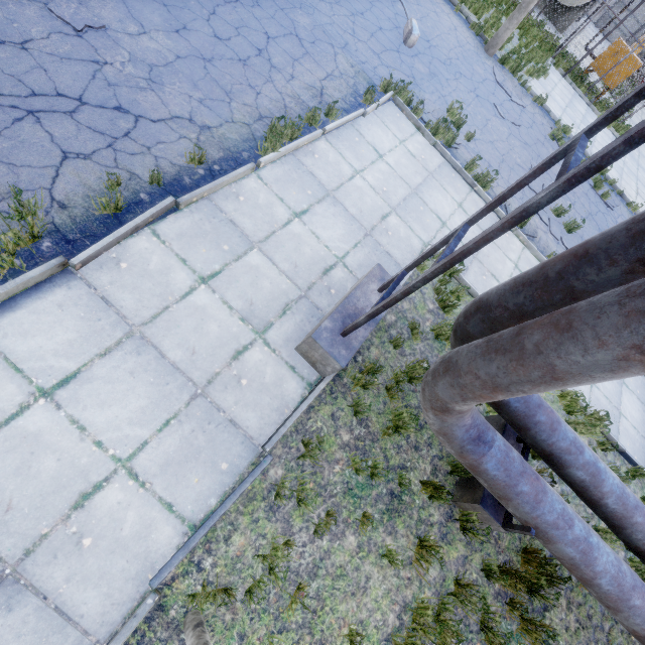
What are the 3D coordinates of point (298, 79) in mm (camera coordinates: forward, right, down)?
(6688, -491, -5047)

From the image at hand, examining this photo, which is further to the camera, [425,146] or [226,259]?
[425,146]

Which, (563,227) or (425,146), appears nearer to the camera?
(425,146)

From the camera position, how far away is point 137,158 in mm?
4438

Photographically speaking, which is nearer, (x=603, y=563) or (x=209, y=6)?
(x=603, y=563)

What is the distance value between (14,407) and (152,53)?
18.4 ft

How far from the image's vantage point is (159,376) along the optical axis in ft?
11.8

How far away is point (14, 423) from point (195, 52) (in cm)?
629

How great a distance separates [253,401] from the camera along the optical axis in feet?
13.0

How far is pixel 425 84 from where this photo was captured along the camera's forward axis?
9219 mm

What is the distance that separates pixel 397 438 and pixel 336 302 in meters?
2.20

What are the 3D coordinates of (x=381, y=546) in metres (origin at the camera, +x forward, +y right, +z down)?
(4.00, 0.73, 2.78)

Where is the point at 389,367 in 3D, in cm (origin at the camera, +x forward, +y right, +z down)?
(504, 105, 70)

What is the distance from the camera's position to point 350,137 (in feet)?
22.1

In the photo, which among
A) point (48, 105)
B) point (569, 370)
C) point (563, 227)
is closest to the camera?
point (569, 370)

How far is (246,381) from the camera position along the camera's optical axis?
4.00 meters

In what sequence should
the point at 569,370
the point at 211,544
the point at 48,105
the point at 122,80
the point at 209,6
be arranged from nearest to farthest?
the point at 569,370, the point at 211,544, the point at 48,105, the point at 122,80, the point at 209,6

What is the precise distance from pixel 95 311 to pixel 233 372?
5.34 ft

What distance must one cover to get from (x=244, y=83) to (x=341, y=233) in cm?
335

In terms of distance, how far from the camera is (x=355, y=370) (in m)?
4.75

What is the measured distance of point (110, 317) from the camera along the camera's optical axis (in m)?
3.57

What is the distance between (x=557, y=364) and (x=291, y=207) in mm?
4352

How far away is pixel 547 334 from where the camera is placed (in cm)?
236
